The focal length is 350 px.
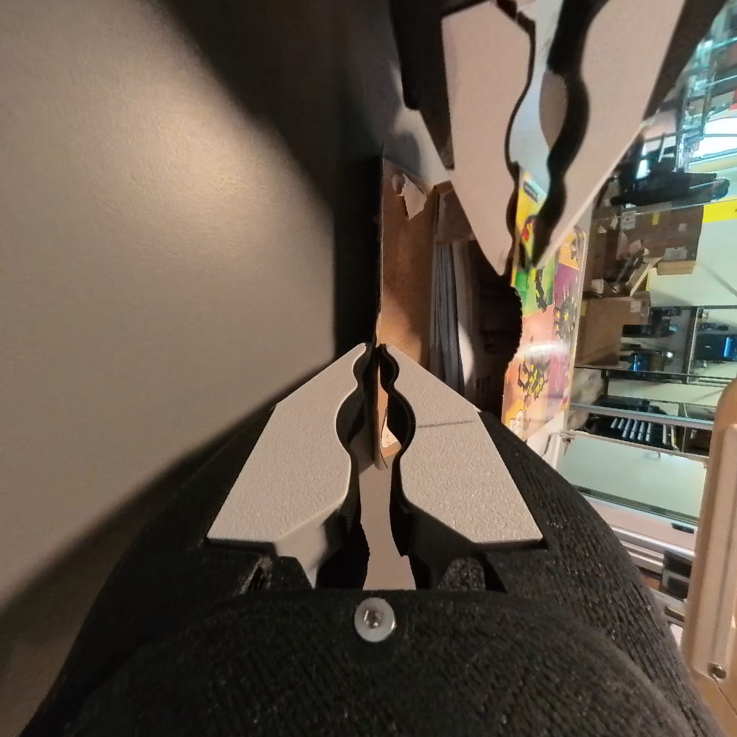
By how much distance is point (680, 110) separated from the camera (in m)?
3.81

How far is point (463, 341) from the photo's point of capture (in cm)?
17.9

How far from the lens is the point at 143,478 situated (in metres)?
0.10

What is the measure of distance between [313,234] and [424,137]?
92mm

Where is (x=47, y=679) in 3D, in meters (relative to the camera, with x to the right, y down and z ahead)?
(-0.076, 0.074, 0.083)

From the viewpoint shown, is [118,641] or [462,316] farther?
[462,316]

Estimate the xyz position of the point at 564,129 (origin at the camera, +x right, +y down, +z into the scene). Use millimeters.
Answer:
(73, -88, 130)

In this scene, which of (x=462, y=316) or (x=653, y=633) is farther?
(x=462, y=316)

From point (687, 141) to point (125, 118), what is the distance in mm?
6132

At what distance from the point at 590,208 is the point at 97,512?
597 mm

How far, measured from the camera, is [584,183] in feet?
0.43

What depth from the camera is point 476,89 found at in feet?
0.36

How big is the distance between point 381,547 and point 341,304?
0.423ft

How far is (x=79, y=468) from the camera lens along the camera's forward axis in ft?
0.28

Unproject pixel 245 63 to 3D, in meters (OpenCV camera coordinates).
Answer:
(-0.036, -0.089, 0.106)

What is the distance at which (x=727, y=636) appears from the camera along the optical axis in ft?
0.89

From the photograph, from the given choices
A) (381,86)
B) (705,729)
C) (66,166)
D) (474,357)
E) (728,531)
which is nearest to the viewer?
(705,729)

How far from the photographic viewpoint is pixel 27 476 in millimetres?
78

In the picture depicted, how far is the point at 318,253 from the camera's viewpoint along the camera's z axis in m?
0.13

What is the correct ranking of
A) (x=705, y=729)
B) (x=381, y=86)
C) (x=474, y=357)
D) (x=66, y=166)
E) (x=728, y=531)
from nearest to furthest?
(x=705, y=729) < (x=66, y=166) < (x=381, y=86) < (x=474, y=357) < (x=728, y=531)

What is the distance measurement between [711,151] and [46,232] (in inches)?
290.35

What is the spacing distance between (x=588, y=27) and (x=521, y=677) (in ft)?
0.50

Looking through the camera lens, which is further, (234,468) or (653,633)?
(234,468)
